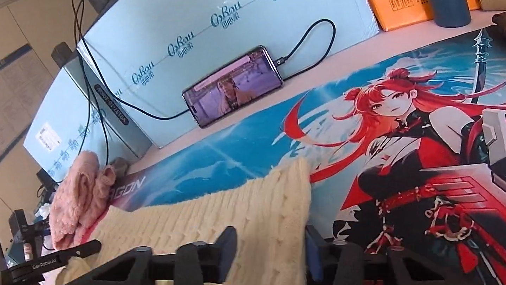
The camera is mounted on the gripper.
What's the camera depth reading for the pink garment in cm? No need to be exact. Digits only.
40
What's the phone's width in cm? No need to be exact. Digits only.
7
